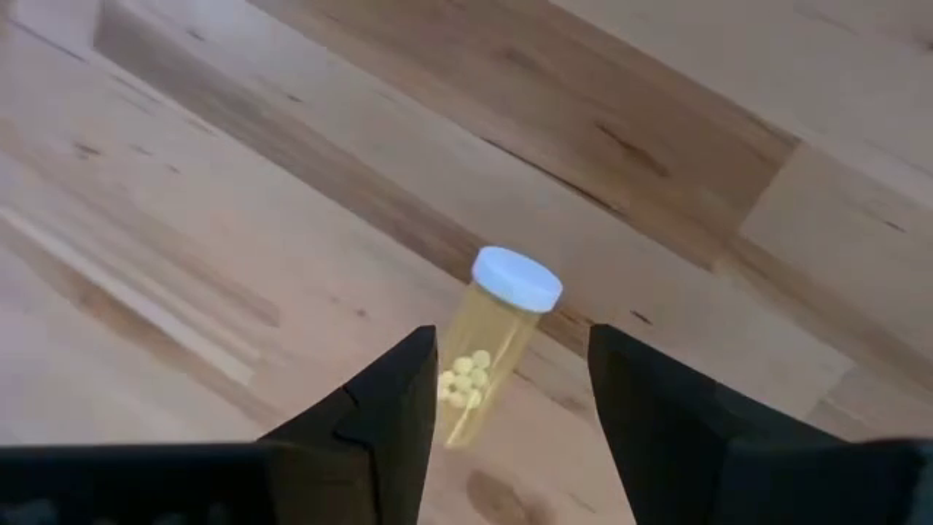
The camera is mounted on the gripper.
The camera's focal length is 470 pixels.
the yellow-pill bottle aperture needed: 26mm
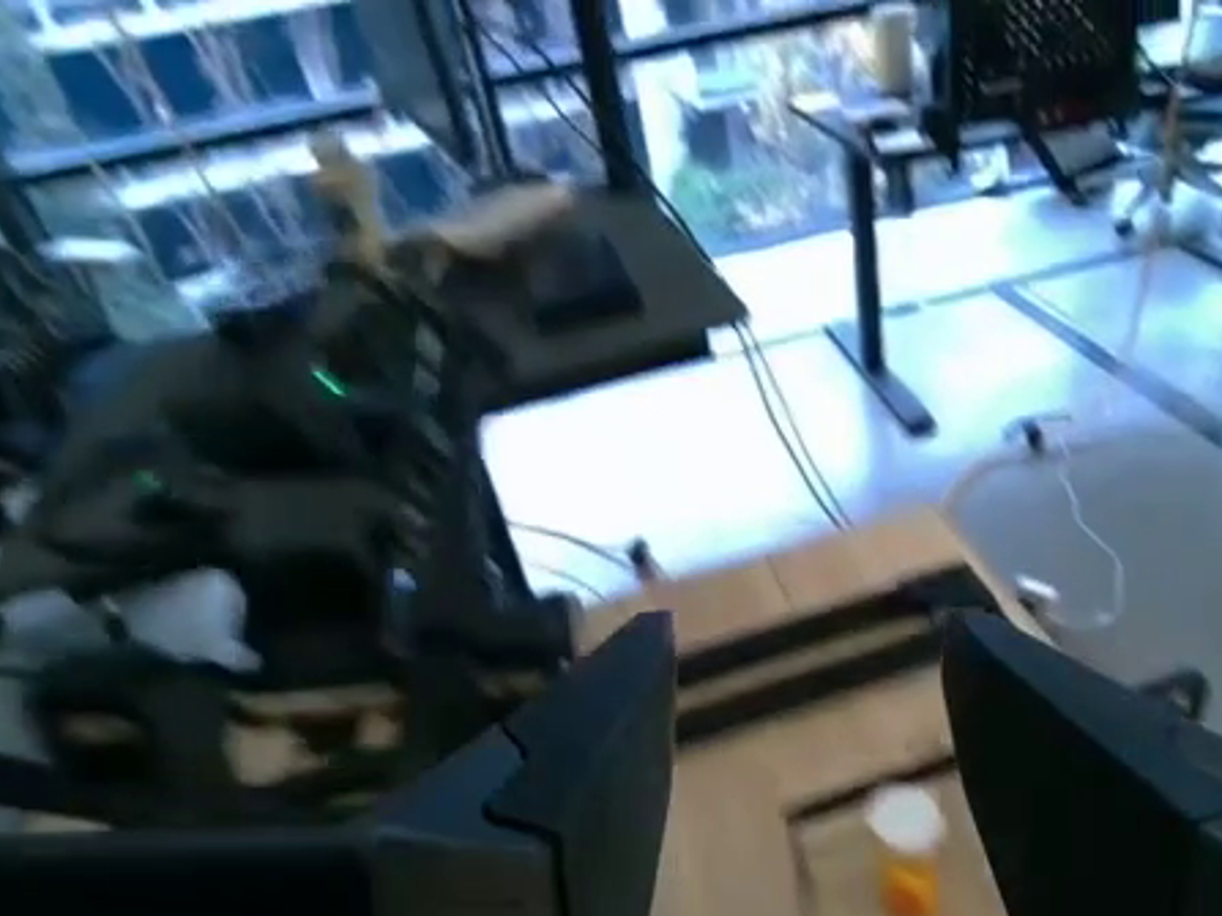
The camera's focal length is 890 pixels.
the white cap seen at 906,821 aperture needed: 29mm
